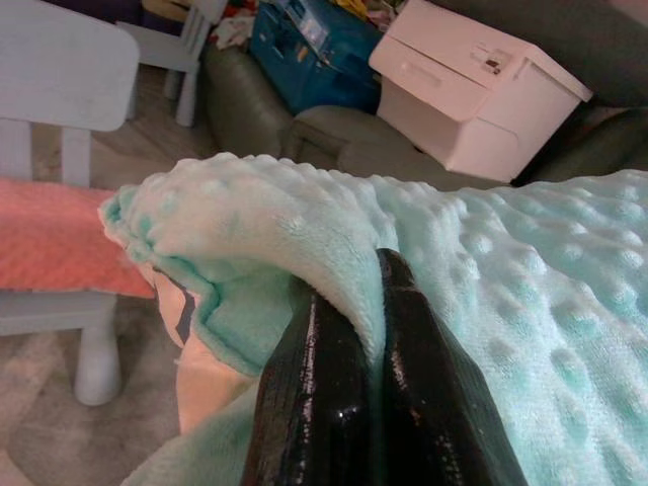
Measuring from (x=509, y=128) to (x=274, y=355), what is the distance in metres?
0.989

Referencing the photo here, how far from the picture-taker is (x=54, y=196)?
2.215 feet

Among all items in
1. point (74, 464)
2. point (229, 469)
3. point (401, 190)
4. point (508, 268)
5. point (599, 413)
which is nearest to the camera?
point (229, 469)

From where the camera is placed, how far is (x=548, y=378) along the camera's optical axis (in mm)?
94

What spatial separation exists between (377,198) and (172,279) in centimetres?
7.3

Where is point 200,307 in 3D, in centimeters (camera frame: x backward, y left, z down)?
(-11.2, 3.5, 1.8)

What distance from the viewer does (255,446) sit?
60 mm

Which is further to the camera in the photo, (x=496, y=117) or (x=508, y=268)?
(x=496, y=117)

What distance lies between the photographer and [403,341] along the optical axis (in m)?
0.065

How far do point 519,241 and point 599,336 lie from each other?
4.6 centimetres

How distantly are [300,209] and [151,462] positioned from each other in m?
0.057

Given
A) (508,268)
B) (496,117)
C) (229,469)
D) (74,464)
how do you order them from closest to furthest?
1. (229,469)
2. (508,268)
3. (74,464)
4. (496,117)

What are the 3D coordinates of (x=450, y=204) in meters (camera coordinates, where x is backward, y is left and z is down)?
(-0.153, -0.045, -0.014)

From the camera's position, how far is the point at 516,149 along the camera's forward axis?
3.275ft

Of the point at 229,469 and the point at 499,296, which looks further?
the point at 499,296

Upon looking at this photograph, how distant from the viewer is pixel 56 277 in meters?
0.587

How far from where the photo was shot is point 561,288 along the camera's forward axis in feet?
0.391

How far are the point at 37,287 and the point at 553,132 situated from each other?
1135mm

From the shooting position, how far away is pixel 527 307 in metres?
0.108

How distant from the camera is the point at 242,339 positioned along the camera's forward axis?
107 mm

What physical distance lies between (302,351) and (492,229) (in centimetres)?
10.6

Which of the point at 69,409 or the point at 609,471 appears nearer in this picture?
the point at 609,471

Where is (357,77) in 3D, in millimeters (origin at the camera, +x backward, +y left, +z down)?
(-1009, -72, -407)
